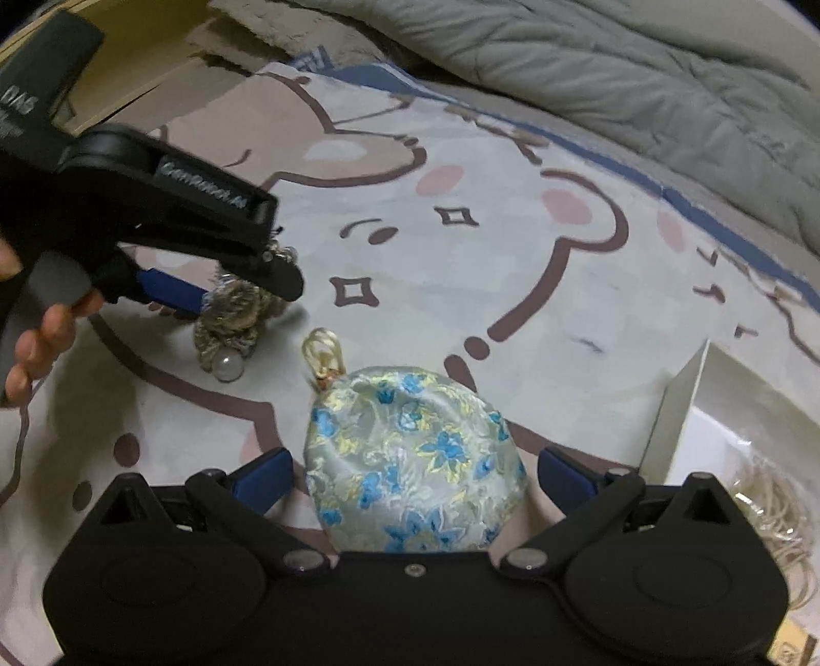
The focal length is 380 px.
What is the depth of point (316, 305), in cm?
22.4
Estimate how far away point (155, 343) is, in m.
0.20
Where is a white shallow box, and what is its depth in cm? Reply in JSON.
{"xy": [716, 406], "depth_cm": 18.0}
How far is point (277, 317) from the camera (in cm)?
21.7
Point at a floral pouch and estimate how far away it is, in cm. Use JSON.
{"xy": [414, 465], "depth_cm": 14.2}
